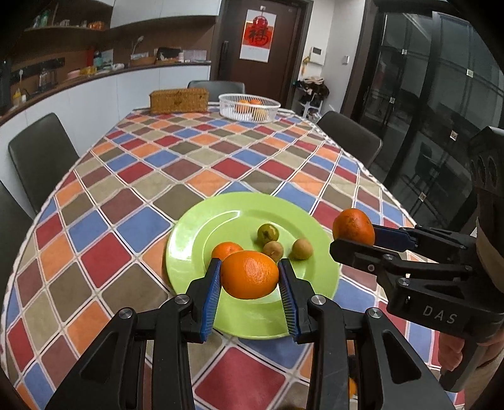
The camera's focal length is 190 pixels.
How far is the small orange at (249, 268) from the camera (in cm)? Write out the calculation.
Physical span ≈ 2.8 cm
Opposite edges: (249, 250), (249, 299)
Span in the image = 299 - 250 = 49 px
Distance = focal length · physical span / span in the image = 190 · 2.8 / 49 = 10.9 cm
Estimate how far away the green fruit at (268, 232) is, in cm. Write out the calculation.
Physical span ≈ 2.8 cm
Opposite edges: (257, 237), (277, 229)
Span in the image = √((277 - 257)² + (237 - 229)²) = 22 px
Distance = focal length · physical span / span in the image = 190 · 2.8 / 22 = 24.2 cm
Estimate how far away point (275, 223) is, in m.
0.293
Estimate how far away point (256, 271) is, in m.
0.103
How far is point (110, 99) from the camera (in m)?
1.108
